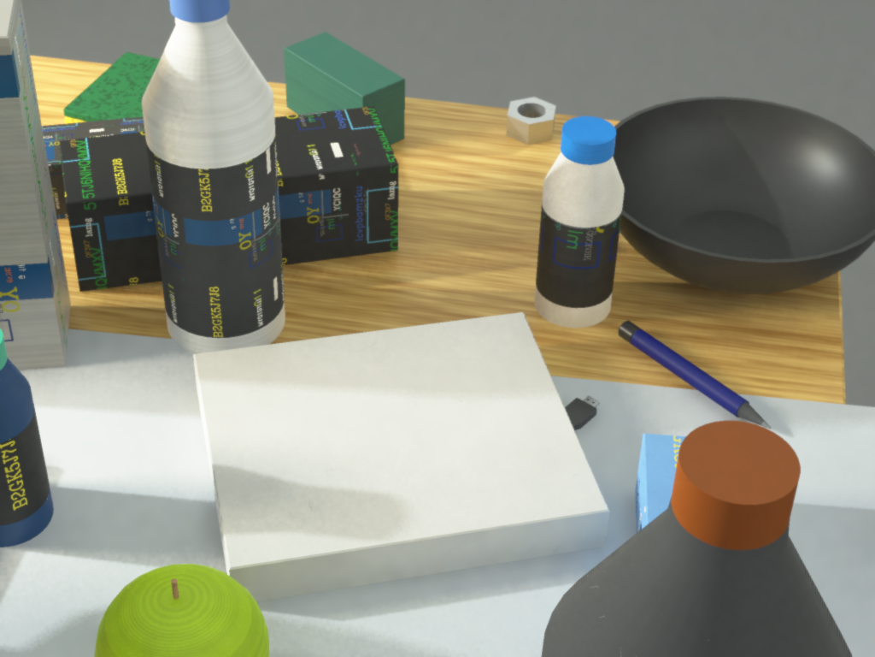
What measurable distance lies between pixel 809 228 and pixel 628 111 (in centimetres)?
178.3

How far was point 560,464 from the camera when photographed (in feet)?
2.584

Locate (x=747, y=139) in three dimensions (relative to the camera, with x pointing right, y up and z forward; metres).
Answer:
(0.205, 0.125, 1.023)

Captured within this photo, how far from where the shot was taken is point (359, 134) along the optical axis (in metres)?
0.957

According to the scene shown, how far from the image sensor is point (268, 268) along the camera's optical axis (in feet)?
2.848

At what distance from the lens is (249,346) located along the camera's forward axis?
0.889m

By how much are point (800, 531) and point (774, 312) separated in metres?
0.182

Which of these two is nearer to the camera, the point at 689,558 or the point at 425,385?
the point at 689,558

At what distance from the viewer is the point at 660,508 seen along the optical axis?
74.4 cm

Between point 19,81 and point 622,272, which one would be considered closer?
point 19,81

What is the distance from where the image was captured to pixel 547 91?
2.787 meters

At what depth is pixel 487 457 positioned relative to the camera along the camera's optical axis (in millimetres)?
791

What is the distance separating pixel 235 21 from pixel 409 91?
420mm

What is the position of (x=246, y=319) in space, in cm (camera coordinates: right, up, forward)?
(-10.8, 0.5, 87.6)

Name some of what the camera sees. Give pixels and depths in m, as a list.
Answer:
- plug (582, 411): 0.852 m
- bowl (744, 193): 1.018 m

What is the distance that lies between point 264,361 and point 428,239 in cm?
18.1

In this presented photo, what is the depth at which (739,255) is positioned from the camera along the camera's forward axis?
0.971 metres

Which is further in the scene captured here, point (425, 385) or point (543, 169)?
point (543, 169)
